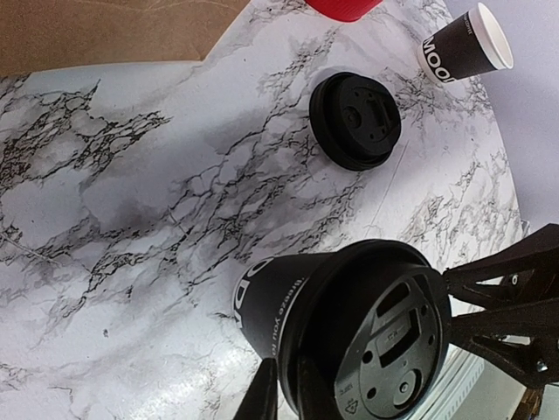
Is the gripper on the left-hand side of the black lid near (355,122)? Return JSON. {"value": true}
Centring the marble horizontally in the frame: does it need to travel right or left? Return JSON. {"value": "right"}
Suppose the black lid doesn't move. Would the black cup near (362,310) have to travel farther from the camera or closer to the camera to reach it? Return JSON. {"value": "farther"}
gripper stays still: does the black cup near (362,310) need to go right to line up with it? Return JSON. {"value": false}
